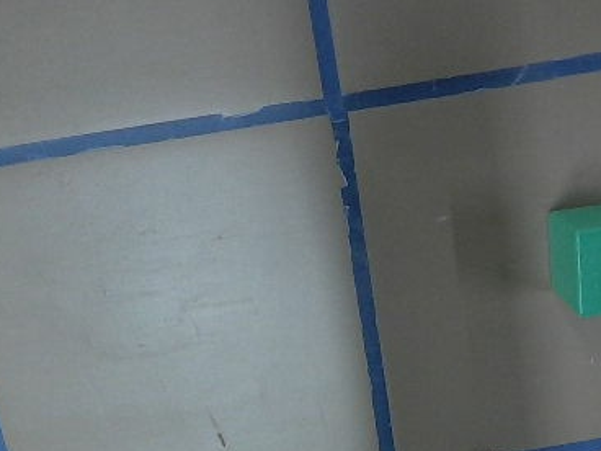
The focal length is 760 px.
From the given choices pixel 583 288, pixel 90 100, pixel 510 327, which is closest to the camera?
pixel 583 288

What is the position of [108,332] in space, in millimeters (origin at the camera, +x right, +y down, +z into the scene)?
(-115, 65, 457)

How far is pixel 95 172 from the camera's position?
1.424ft

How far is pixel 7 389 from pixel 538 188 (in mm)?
341

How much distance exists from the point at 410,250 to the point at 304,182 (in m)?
0.07

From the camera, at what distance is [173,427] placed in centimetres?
47.2

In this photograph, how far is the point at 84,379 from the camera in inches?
18.29

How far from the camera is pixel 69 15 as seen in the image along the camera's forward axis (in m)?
0.41

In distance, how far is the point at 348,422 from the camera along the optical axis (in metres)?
0.47

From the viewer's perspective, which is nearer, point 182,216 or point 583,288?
point 583,288

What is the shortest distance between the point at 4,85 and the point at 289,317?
205 mm

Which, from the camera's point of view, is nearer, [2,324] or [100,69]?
[100,69]

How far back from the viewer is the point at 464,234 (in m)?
0.44

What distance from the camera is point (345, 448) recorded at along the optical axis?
0.47 m

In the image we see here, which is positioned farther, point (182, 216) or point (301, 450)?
point (301, 450)

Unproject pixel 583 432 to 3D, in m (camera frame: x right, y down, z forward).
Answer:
(0.182, 0.132, 0.470)

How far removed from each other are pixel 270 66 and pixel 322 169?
0.06 m

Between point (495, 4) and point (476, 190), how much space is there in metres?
0.10

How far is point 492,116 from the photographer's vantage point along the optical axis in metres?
0.42

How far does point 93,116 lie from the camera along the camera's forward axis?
42.7 cm

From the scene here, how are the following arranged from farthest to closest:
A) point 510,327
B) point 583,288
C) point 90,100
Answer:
point 510,327 → point 90,100 → point 583,288

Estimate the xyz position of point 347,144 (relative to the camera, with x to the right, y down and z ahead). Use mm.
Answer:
(26, -45, 429)

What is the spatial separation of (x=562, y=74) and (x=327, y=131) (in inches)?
5.28
